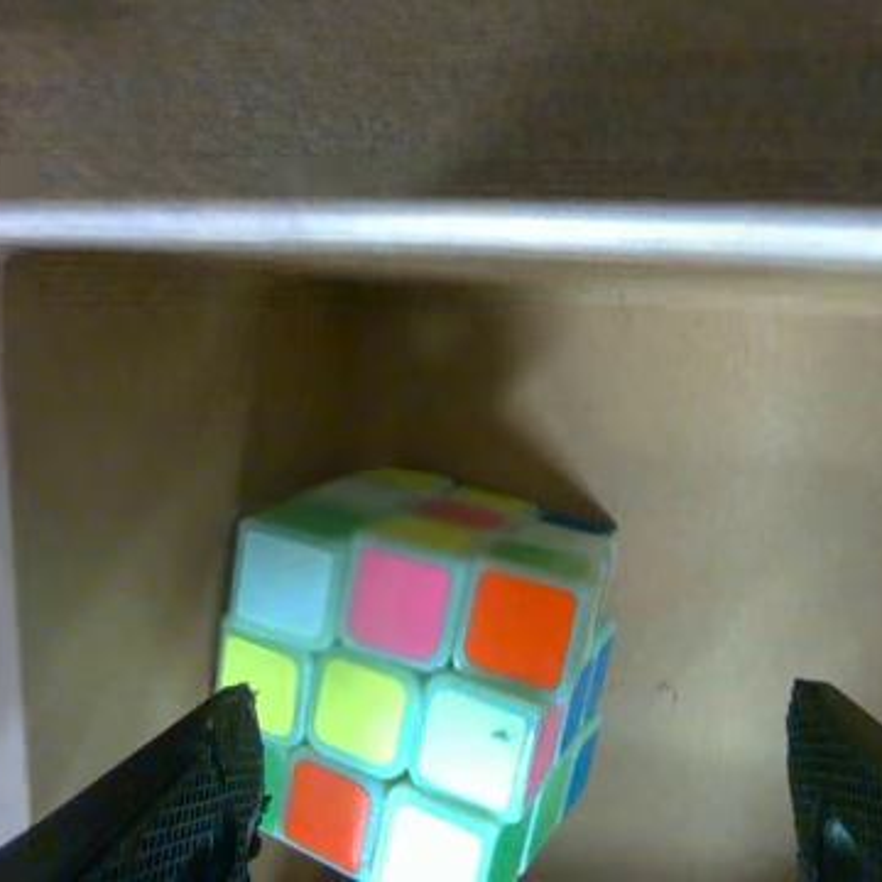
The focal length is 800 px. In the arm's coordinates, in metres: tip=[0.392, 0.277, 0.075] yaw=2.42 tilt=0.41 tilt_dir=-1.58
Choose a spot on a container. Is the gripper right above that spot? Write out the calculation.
Container: pixel (464, 233)
Spot straight below the gripper: (549, 649)
Gap right in the picture ≈ 0.001 m
Gap up in the picture ≈ 0.056 m
Picture right, in the arm's axes = (cos(yaw), sin(yaw)) = (cos(2.42), sin(2.42)) = (-0.751, 0.661)
Picture up, in the arm's axes = (-sin(yaw), cos(yaw)) = (-0.661, -0.751)
Move = gap right · picture right + gap up · picture up = 0.001 · (-0.751, 0.661) + 0.056 · (-0.661, -0.751) = (-0.038, -0.041) m
New position = tip + move = (0.392, 0.277) + (-0.038, -0.041) = (0.354, 0.236) m
Distance to move = √((-0.038)² + (-0.041)²) = 0.056 m
Lined up (within 0.02 m)? 0.056 ≥ 0.02, so no
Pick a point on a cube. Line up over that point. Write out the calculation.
Cube: pixel (437, 699)
Spot straight below the gripper: (549, 649)
Gap right in the picture ≈ -0.017 m
Gap up in the picture ≈ -0.008 m
Picture right, in the arm's axes = (cos(yaw), sin(yaw)) = (cos(2.42), sin(2.42)) = (-0.751, 0.661)
Picture up, in the arm's axes = (-sin(yaw), cos(yaw)) = (-0.661, -0.751)
Move = gap right · picture right + gap up · picture up = -0.017 · (-0.751, 0.661) + (-0.008) · (-0.661, -0.751) = (0.018, -0.005) m
New position = tip + move = (0.392, 0.277) + (0.018, -0.005) = (0.410, 0.272) m
Distance to move = √(0.018² + (-0.005)²) = 0.019 m
Lined up before moving (within 0.02 m)? 0.019 < 0.02, so yes
